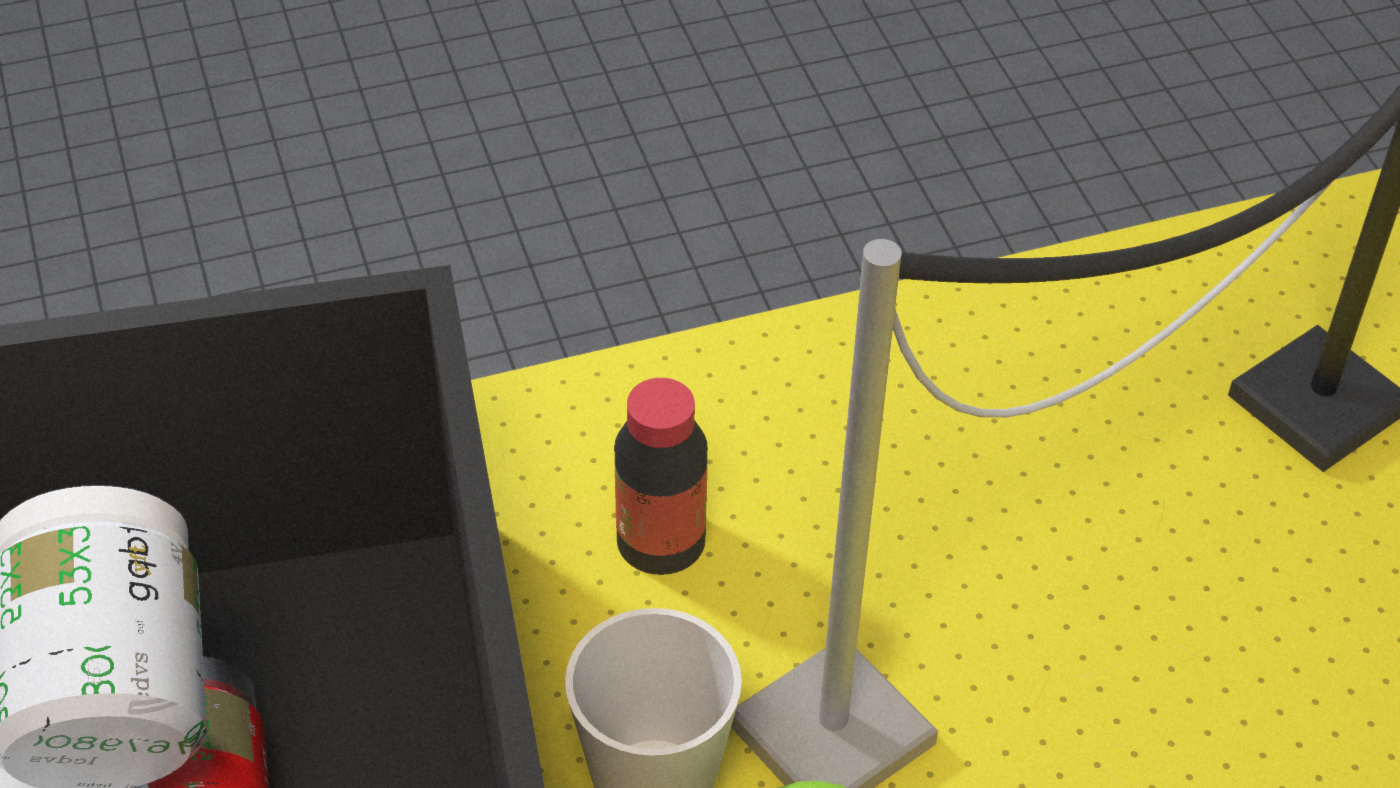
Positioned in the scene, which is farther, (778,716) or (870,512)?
(778,716)

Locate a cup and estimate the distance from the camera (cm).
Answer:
[653,699], 95.3 cm

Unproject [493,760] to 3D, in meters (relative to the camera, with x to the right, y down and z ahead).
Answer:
(-0.086, 0.153, 0.922)

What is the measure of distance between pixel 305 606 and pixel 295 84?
1.559 meters

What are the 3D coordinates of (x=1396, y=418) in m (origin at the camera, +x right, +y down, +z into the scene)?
(0.346, 0.012, 1.099)

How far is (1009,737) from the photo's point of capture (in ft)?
3.211

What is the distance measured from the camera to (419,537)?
1.042 meters

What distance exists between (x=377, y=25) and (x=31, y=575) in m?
1.824

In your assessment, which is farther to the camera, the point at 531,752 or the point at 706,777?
the point at 706,777

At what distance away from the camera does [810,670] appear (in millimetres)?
983

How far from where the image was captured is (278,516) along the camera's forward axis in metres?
1.010

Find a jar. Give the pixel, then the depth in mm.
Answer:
(98, 640), 789 mm

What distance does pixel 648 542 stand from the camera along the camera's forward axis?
3.340 feet

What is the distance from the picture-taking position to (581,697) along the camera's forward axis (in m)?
0.913

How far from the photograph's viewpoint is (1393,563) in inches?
41.15

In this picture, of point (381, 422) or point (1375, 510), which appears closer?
point (381, 422)

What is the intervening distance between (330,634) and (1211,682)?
1.311ft

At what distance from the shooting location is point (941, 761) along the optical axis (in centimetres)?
97.0

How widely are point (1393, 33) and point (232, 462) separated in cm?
193.9
